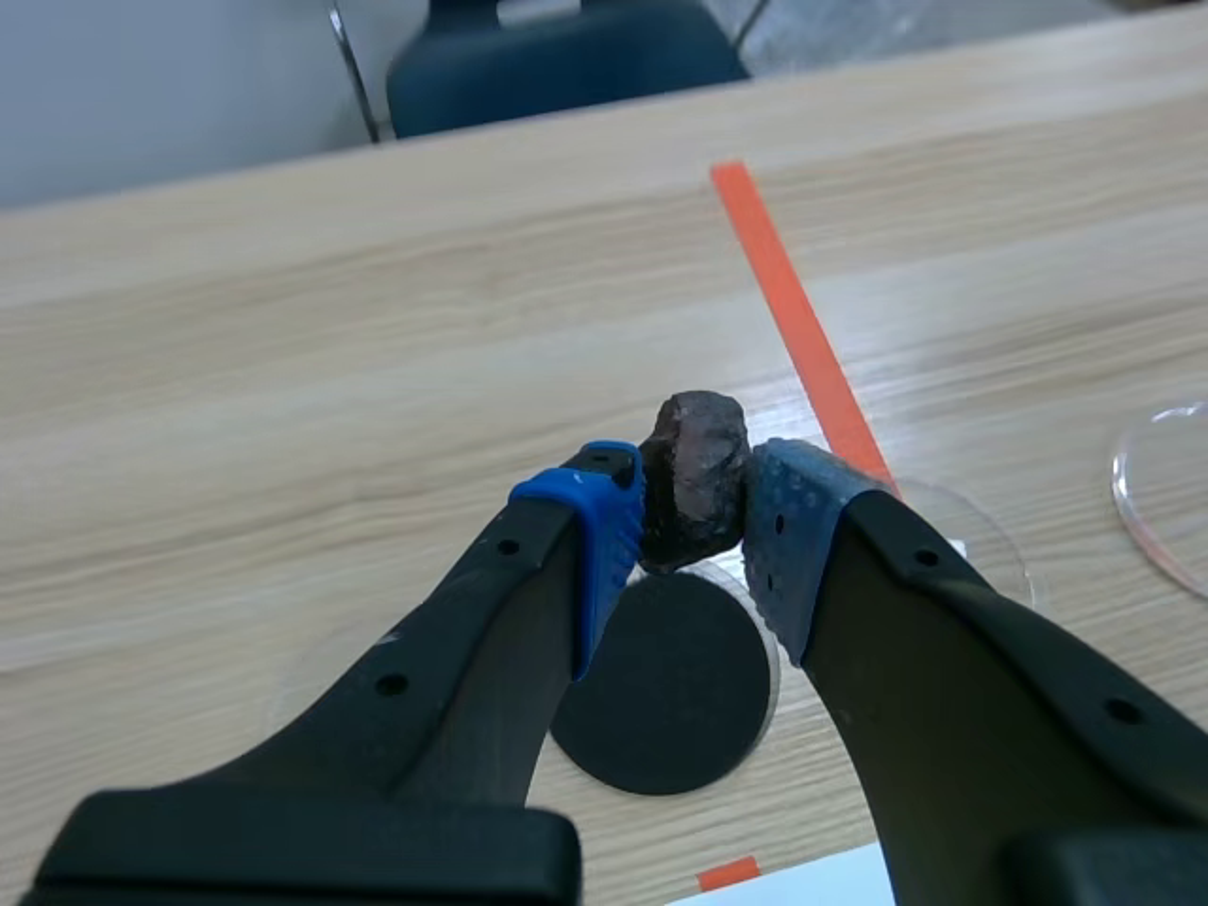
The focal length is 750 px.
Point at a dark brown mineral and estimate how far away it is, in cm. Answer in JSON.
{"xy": [695, 478], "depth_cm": 13.4}
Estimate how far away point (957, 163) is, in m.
0.385
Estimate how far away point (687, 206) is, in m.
0.372
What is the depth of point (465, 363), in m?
0.332
